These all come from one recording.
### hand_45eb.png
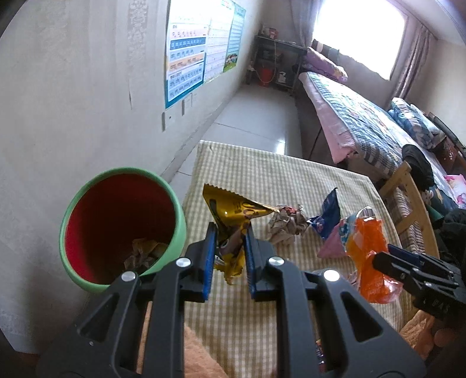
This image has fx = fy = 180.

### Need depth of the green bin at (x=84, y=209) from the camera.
28.0 cm

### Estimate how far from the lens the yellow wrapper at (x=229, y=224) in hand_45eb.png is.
11.6 cm

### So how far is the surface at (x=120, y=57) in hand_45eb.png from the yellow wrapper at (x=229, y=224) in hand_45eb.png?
49.6 cm

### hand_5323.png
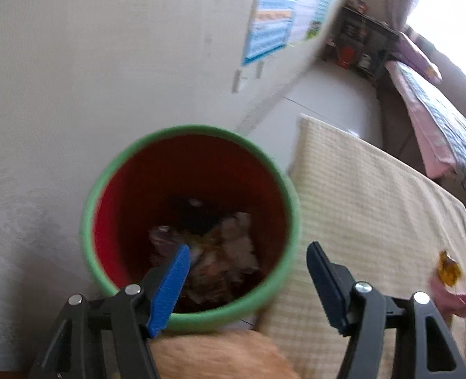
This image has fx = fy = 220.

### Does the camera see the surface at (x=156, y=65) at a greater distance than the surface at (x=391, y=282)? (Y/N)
Y

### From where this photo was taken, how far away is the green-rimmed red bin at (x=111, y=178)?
24.1 cm

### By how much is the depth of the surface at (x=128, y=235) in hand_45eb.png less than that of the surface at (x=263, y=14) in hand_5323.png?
10.2 cm

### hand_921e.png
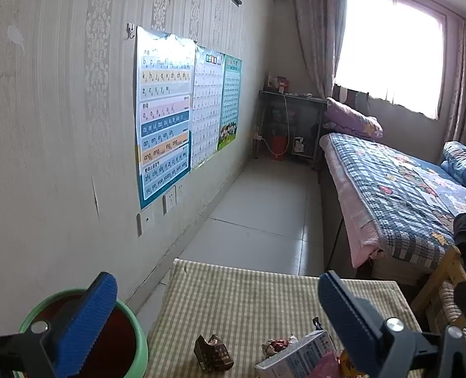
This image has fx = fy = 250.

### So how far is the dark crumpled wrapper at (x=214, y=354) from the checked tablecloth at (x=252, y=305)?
14.9 cm

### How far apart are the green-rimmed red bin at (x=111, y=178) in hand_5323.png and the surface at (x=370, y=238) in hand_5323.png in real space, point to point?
35.8 cm

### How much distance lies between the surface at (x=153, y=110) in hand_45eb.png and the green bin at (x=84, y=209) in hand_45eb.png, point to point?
44.7 cm

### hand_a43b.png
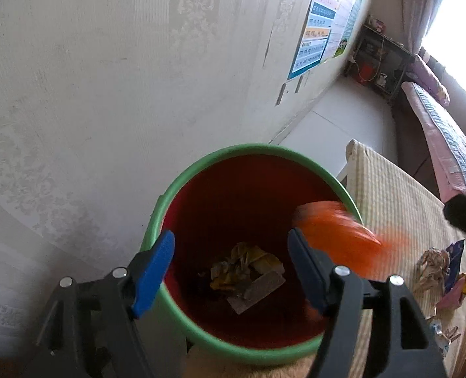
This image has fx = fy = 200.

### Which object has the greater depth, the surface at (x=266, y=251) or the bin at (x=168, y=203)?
the surface at (x=266, y=251)

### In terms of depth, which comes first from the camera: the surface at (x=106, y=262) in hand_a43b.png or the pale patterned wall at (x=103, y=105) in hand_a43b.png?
the pale patterned wall at (x=103, y=105) in hand_a43b.png

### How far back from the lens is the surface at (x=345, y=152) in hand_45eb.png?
60.5 cm

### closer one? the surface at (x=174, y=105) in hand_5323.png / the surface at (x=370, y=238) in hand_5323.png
the surface at (x=370, y=238) in hand_5323.png

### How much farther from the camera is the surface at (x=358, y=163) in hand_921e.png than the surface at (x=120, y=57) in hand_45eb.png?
95.6 cm

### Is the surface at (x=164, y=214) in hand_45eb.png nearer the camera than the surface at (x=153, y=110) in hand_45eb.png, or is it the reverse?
the surface at (x=164, y=214) in hand_45eb.png

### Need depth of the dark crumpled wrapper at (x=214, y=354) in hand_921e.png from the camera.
30.3 cm

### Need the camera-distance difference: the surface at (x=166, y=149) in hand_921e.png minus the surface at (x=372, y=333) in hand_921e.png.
82.8 cm

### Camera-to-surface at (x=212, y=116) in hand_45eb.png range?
131.2 cm

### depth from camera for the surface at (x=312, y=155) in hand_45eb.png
100.9 cm

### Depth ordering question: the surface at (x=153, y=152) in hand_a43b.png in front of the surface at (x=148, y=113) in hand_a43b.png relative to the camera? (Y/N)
N

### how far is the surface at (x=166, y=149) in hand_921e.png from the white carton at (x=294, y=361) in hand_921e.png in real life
80.4 cm

